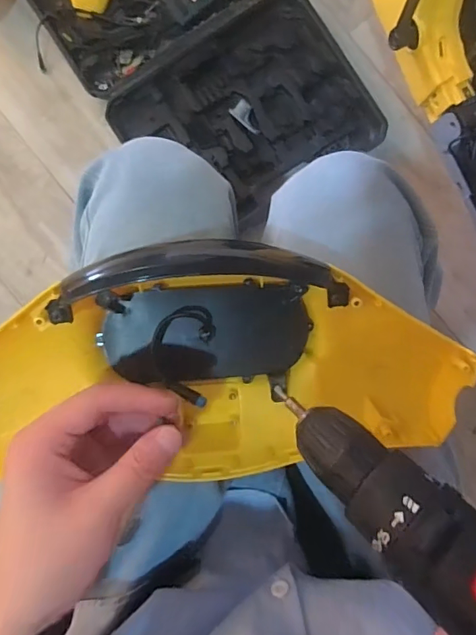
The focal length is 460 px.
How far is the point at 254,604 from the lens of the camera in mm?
325

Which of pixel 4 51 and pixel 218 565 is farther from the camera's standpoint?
pixel 4 51

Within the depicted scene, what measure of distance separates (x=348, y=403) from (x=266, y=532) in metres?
0.13

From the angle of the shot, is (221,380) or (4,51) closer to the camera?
(221,380)

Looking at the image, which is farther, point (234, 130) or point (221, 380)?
point (234, 130)

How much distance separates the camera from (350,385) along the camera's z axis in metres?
0.37

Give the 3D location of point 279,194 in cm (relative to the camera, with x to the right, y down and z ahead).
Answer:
(3.8, -11.0, 40.4)

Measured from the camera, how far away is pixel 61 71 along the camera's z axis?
0.83 m

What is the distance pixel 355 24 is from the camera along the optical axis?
81.6cm

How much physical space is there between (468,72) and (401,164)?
298mm

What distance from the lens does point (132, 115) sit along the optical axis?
0.81m

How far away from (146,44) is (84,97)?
0.485 ft

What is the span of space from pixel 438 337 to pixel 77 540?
0.857 feet

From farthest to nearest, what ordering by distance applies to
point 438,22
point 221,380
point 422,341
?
point 438,22, point 221,380, point 422,341

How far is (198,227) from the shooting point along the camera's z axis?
14.55 inches

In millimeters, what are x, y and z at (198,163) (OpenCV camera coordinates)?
(-33, -133, 389)

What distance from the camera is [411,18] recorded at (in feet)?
1.72

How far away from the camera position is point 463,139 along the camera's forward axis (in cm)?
57.6

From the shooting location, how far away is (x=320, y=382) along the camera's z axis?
37.0cm

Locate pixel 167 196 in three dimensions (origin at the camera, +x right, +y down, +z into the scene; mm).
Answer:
(-55, -96, 359)

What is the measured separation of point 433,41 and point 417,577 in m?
0.58

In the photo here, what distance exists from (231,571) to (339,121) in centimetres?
73.1

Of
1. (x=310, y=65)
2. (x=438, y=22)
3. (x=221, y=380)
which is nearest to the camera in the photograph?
(x=221, y=380)
